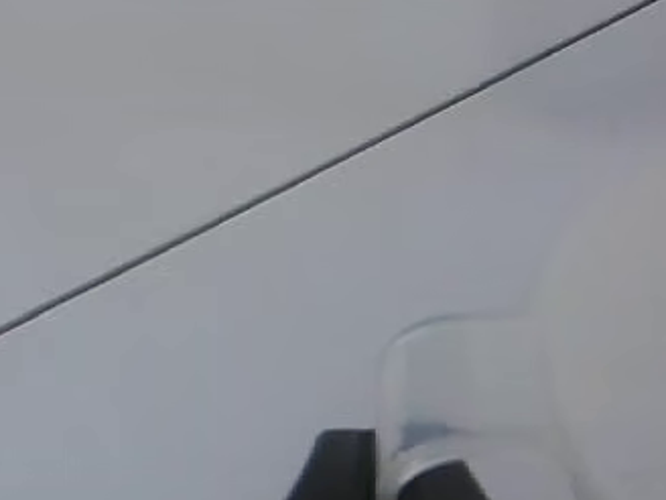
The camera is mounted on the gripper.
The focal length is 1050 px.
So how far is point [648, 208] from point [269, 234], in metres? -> 0.159 metres
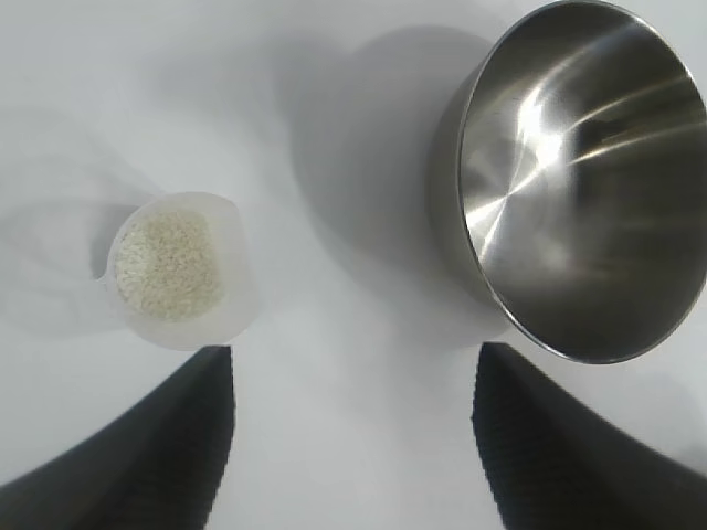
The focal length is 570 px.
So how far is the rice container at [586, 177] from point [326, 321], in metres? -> 0.209 metres
